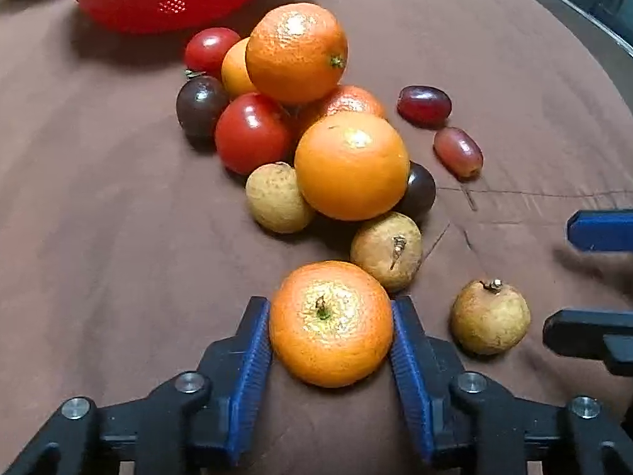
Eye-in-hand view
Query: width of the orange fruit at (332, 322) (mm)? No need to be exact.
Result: 36 millimeters
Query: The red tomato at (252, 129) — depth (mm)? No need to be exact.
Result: 141 millimeters
